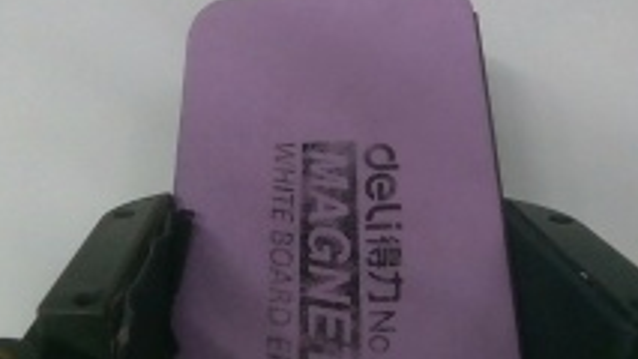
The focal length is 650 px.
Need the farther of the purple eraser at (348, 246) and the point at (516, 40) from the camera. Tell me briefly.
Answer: The point at (516, 40) is deeper.
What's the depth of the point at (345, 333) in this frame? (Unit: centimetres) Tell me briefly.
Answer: 8.1 cm or so.
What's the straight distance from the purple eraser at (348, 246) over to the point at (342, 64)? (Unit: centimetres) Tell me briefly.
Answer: About 2.8 cm apart.
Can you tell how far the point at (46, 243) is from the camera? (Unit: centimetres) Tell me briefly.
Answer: I'd say 13.3 cm.
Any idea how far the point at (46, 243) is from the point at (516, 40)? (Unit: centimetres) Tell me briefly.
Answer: roughly 11.0 cm
